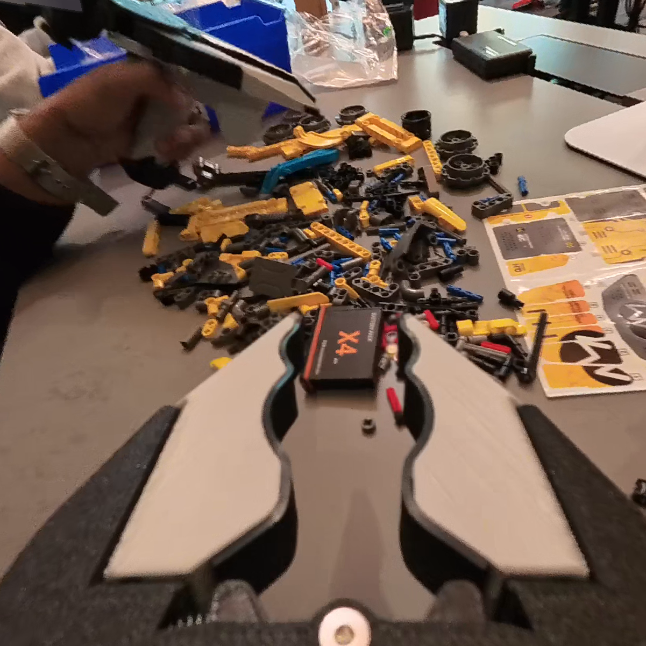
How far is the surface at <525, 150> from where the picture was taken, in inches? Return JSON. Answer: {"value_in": 15.7}
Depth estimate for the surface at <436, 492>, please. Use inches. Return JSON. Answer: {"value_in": 2.8}
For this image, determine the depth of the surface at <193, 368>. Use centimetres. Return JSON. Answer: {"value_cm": 27.5}
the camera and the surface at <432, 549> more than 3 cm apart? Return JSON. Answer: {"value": true}
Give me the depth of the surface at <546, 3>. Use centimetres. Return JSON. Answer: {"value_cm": 307.4}
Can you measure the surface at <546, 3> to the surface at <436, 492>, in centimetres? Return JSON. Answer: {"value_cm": 402.2}
